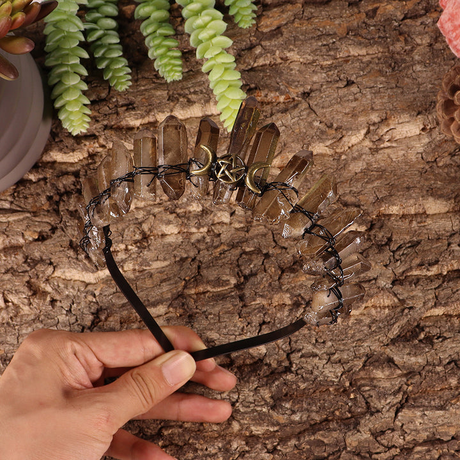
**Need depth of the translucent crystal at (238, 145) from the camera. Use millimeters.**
Roughly 376 millimetres

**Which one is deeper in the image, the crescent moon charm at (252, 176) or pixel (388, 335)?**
Pixel (388, 335)

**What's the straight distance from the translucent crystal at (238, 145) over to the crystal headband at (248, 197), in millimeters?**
Roughly 29 millimetres

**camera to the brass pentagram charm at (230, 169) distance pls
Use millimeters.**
Roughly 360 millimetres

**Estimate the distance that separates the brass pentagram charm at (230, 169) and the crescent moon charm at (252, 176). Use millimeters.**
Roughly 12 millimetres

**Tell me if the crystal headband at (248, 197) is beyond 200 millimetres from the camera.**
Yes

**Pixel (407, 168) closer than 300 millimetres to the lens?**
No

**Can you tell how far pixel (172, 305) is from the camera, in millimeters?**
Roughly 428 millimetres

